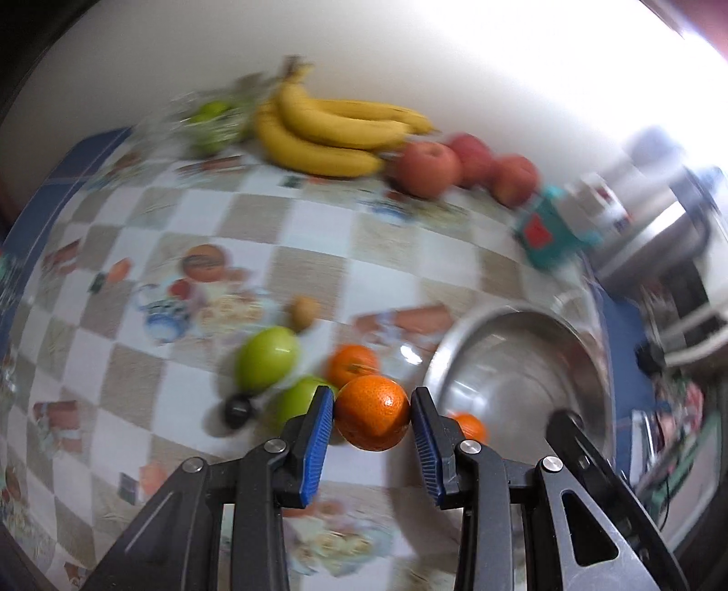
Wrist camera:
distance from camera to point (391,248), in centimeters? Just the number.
26.4
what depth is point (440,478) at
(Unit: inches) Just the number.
2.6
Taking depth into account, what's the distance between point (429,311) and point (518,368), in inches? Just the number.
4.2
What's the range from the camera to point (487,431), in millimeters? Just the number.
215
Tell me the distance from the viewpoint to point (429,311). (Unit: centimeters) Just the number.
24.7
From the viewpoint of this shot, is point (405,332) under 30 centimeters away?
yes
